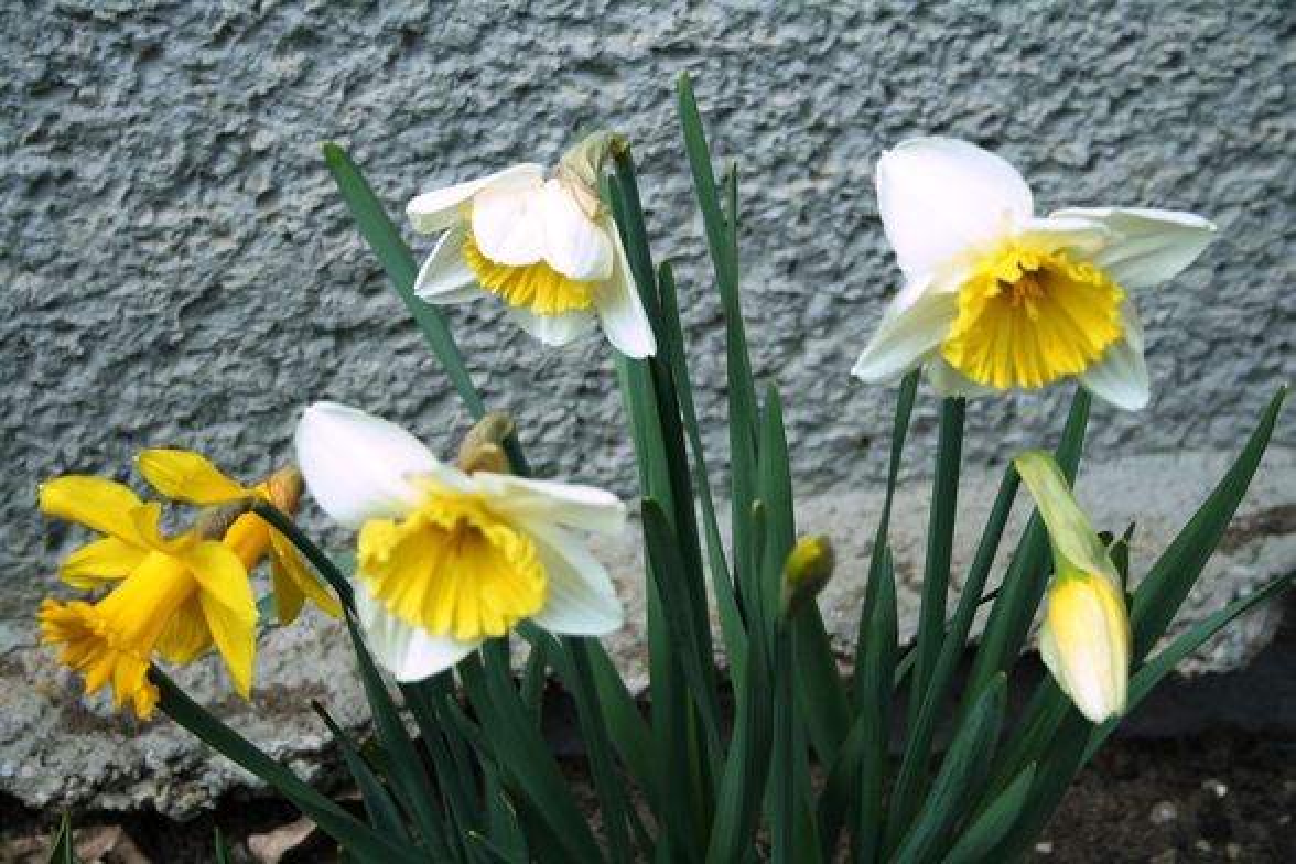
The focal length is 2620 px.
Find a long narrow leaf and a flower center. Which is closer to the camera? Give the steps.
Long narrow leaf: pixel (1195, 541), depth ≈ 77.3 cm
Flower center: pixel (452, 569), depth ≈ 65.0 cm
Depths: 65.0 < 77.3
Closer: flower center
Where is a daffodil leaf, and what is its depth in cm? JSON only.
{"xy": [702, 488], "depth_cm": 83.2}
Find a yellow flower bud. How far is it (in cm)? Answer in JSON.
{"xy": [1078, 600], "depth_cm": 66.0}
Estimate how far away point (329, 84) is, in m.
0.955
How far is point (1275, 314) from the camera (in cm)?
107.2
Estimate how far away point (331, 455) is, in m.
0.651
